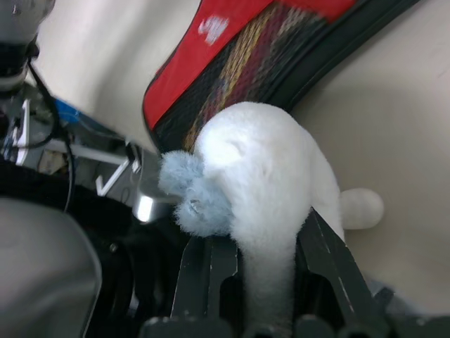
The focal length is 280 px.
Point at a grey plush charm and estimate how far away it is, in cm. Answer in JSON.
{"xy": [204, 214], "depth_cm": 6.5}
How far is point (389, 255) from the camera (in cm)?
11.3
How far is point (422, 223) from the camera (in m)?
0.11
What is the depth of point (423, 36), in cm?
11.6
